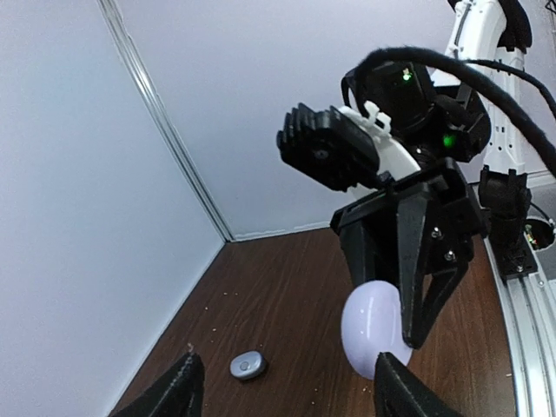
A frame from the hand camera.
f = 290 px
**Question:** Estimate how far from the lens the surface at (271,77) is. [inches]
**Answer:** 25.1

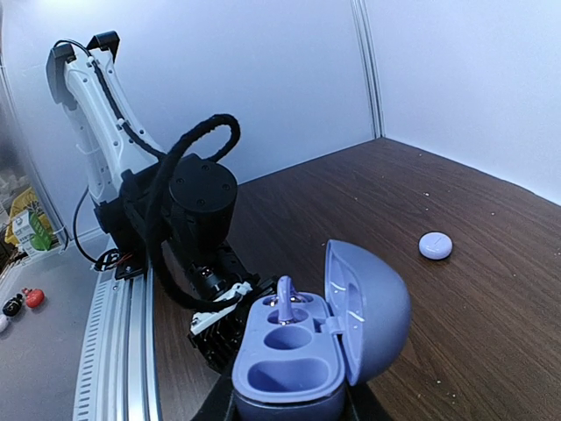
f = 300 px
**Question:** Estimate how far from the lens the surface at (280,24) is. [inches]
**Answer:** 27.3

